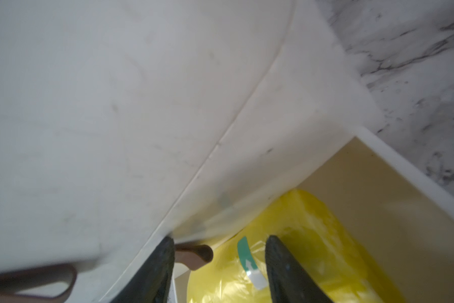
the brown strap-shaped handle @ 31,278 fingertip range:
3.1 inches
